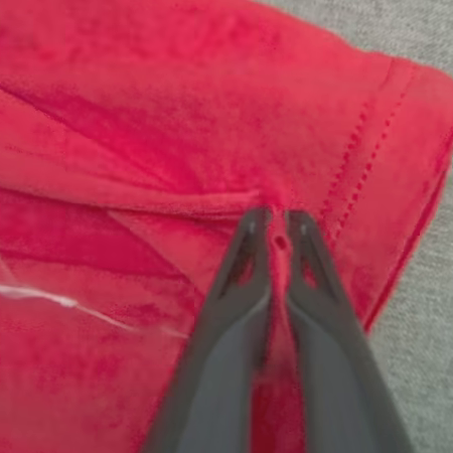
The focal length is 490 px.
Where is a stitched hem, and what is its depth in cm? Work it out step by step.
Pixel: (369, 139)
Edge pixels: (357, 178), (432, 213)
Size in the image = sqrt((432 - 357)**2 + (213 - 178)**2) = 83 px
Actual size ~ 1.9 cm
Depth = focal length * actual size / size in the image = 490 * 1.9 / 83 = 11.2 cm
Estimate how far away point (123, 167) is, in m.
0.119
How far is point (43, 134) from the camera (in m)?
0.122
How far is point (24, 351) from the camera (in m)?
0.116
